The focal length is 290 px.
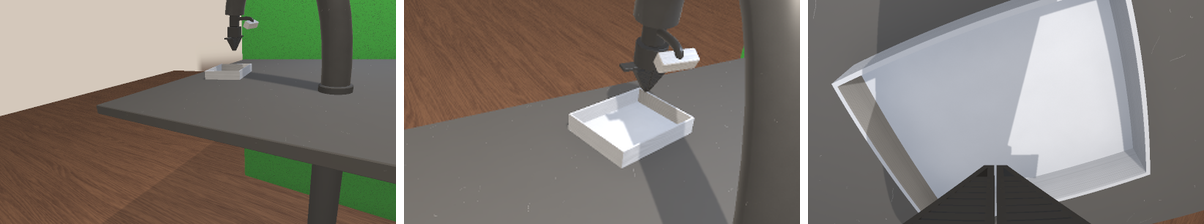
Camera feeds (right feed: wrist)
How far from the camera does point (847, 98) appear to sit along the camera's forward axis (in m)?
0.181

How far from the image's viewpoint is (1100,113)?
221 mm

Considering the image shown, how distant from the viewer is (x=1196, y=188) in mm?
273

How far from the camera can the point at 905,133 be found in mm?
230

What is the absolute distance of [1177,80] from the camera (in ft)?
0.683

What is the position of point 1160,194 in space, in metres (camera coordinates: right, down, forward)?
(0.168, 0.088, 0.274)

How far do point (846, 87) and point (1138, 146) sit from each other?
0.741 ft

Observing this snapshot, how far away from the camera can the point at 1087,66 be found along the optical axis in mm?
201

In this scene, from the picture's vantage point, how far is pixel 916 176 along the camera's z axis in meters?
0.244

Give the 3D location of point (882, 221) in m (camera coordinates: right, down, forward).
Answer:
(-0.142, 0.127, 0.297)

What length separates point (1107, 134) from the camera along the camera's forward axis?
0.231m

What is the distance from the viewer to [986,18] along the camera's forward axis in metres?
0.153

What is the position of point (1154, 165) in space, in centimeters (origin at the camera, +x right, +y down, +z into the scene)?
(14.4, 5.1, 25.3)
